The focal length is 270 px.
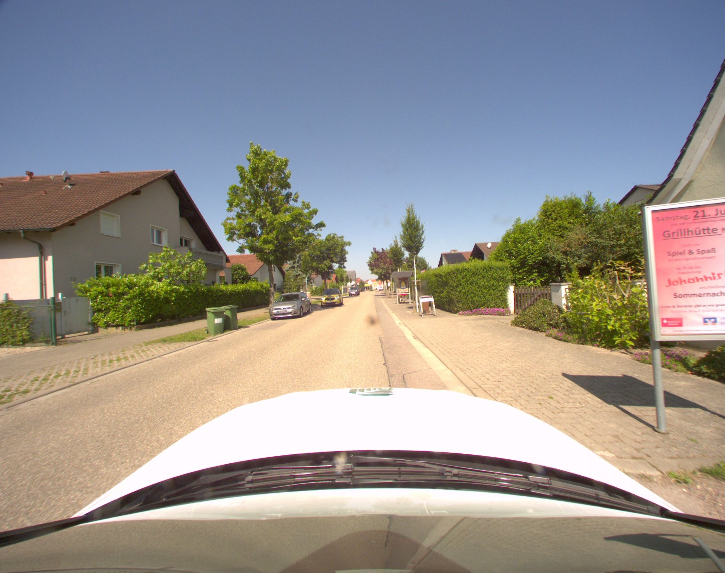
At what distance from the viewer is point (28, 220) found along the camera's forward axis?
12.2 m

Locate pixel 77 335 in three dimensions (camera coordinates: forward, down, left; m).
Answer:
(11.54, 2.13, 12.34)

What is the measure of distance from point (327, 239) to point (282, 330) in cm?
3081

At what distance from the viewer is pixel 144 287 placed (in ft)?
43.6

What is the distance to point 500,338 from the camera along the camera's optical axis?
7114mm

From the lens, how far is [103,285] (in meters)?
12.2

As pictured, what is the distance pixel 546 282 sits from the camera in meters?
14.5

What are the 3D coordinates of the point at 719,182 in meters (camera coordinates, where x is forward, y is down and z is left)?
(7.94, -2.97, -10.31)

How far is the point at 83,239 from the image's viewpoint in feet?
43.9

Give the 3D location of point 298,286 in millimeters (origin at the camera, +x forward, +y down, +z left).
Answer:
(41209, 251, 10535)

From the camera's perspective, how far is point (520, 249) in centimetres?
1426

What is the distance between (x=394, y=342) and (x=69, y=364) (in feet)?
26.9

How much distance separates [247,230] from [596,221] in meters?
19.5

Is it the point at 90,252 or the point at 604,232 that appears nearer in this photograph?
the point at 604,232

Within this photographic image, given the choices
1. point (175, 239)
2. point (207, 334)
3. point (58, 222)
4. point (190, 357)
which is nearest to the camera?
point (190, 357)

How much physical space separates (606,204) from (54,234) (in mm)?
26390

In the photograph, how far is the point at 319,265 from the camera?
1530 inches

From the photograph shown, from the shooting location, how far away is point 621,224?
11.7 m

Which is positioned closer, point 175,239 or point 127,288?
point 127,288

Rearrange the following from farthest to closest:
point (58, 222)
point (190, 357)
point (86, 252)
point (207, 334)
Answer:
point (86, 252)
point (58, 222)
point (207, 334)
point (190, 357)

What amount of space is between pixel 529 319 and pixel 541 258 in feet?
25.8

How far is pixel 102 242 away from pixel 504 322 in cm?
1978

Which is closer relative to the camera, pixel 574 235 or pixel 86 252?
pixel 574 235
